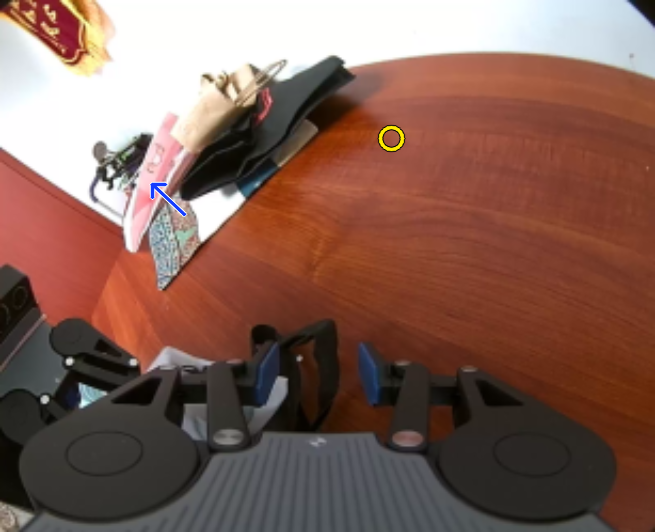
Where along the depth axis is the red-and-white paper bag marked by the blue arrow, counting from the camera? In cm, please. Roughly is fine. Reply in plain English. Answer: Relative to the camera, the red-and-white paper bag marked by the blue arrow sits at a depth of 52 cm.
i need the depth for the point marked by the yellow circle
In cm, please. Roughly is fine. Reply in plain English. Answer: The z-distance from the camera to the point marked by the yellow circle is 28 cm.
